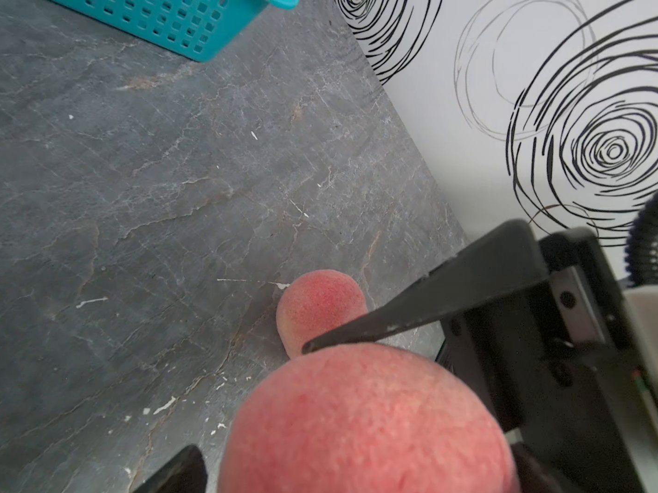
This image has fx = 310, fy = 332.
(1) Report the depth value at the turquoise basket located at (192, 28). (in centimeters)
Solution: 25.6
(2) To point my fingers straight at the turquoise basket located at (192, 28), up or down in my image?
Solution: up
(3) left or right of the jaws: the turquoise basket located at (192, 28)
Solution: left
